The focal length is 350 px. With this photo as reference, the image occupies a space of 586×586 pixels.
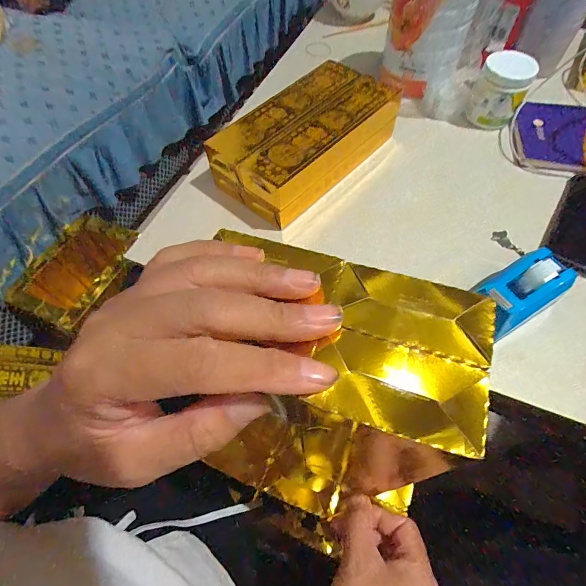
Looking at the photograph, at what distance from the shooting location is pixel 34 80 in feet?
2.75

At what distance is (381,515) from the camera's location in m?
0.31

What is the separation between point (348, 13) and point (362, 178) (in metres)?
0.47

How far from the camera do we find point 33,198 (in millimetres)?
792

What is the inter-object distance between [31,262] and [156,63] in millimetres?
660

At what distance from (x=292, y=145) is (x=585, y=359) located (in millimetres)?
420

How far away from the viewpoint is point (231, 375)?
125 mm

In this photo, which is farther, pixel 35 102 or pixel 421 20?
pixel 35 102

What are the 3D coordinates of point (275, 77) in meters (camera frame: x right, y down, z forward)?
(-0.035, -0.438, 0.718)

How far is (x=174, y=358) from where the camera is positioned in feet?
0.41

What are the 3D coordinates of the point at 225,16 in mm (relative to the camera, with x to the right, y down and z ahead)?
(-238, -975, 1243)

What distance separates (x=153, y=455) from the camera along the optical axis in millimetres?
143

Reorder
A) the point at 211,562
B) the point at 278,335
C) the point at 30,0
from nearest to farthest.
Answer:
the point at 278,335 → the point at 211,562 → the point at 30,0

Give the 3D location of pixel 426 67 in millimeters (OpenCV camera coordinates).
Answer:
(215, -362, 567)

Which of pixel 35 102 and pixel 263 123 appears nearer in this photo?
pixel 263 123

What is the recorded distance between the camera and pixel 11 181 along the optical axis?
753 mm

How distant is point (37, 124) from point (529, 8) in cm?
99.1

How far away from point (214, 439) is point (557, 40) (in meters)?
0.82

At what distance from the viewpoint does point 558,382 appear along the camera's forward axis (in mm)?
366

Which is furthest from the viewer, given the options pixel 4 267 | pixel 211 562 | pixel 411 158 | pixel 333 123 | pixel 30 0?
pixel 30 0

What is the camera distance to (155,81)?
1068mm

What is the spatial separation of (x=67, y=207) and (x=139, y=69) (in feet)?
1.62
